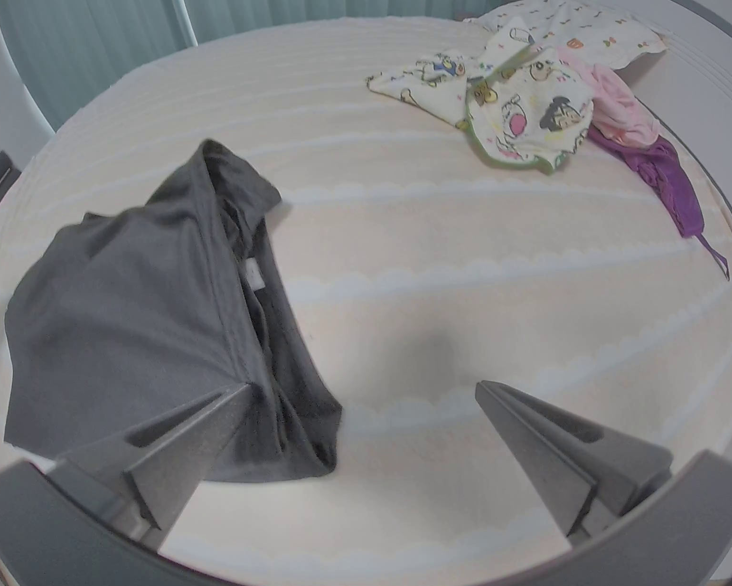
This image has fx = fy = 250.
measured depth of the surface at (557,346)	132 mm
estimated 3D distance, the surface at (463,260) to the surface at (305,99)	283 mm
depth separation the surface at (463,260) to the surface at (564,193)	31 mm
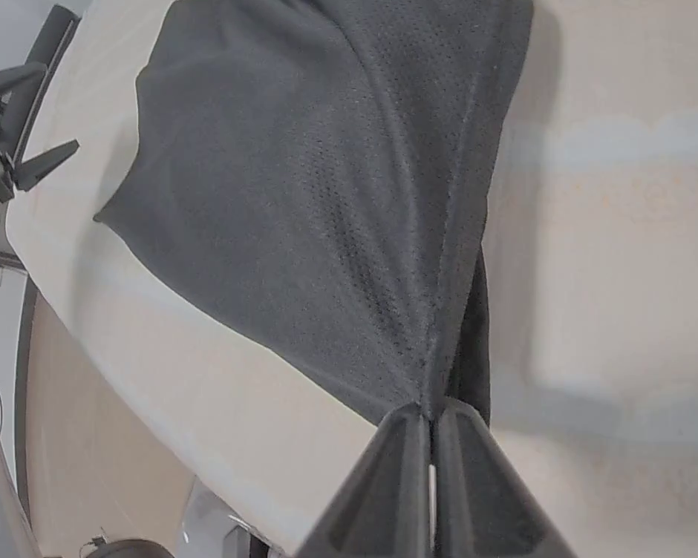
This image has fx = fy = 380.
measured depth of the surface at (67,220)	438 mm
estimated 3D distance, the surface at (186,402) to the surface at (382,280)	151 mm
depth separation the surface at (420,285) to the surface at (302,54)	40 mm
